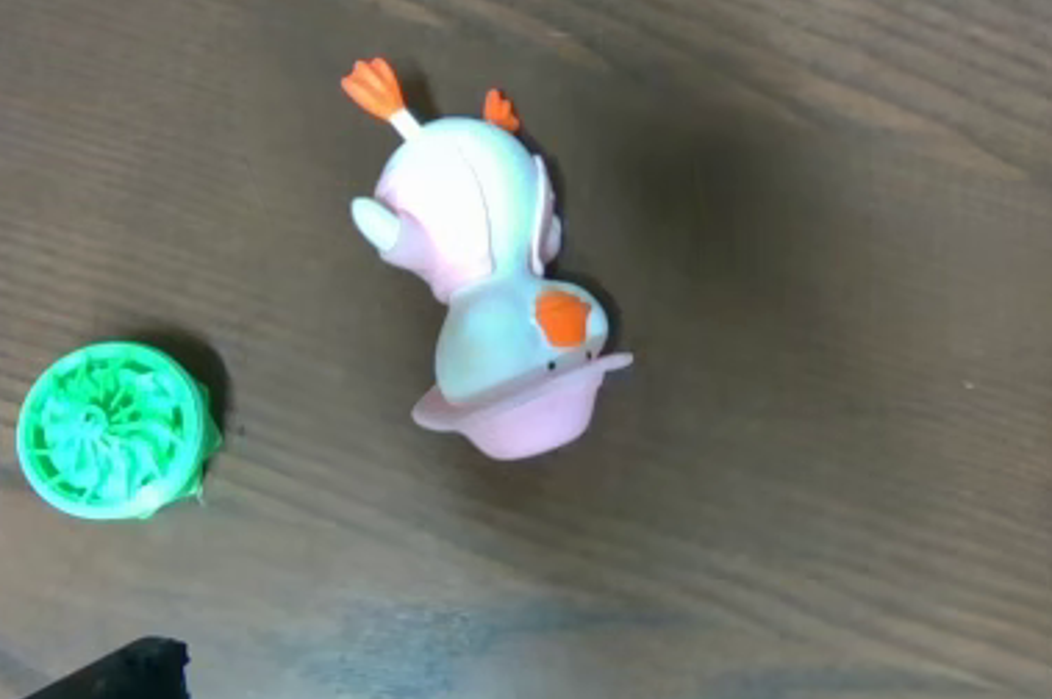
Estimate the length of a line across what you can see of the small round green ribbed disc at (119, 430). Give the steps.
Physical size ≈ 5.2 cm
Endpoints: (119, 342), (119, 520)
Size in pixels = 520 − 342 = 178 px
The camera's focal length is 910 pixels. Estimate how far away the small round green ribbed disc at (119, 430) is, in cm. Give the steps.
Depth = focal length × physical size / size in pixels = 910 × 5.2 / 178 = 26.6 cm
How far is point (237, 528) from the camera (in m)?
0.281
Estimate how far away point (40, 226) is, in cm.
29.6
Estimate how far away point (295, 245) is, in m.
0.303
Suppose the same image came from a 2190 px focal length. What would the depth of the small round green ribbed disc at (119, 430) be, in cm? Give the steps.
Depth = focal length × physical size / size in pixels = 2190 × 5.2 / 178 = 64.0 cm
